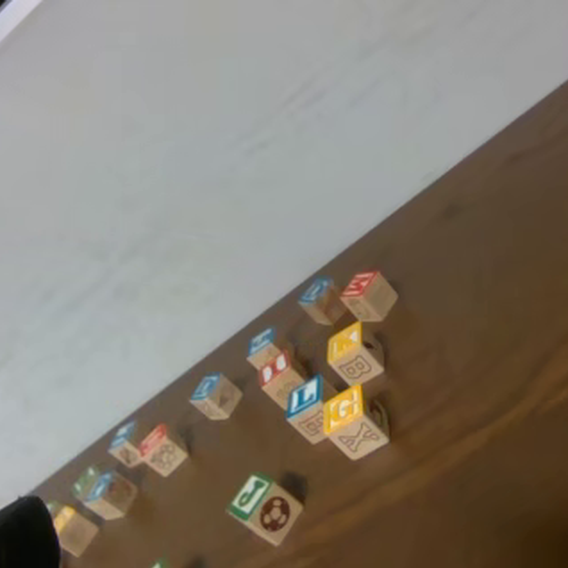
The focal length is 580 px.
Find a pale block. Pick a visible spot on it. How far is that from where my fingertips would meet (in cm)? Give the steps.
Where the fingertips would meet: pixel (327, 531), depth ≈ 9.5 cm
Pale block: pixel (356, 356), depth ≈ 41.5 cm
Forward = object depth − fingertip depth = 41.5 − 9.5 = 32.0 cm
Right of the fingertips ≈ 2.0 cm
Down from the fingertips ≈ -0.8 cm
Straight-line distance = √(forward² + right² + down²) = √(32.0² + 2.0² + (-0.8)²) = 32.1 cm
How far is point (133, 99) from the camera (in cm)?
52.8
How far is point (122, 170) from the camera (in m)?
0.556
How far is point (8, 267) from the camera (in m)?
0.587
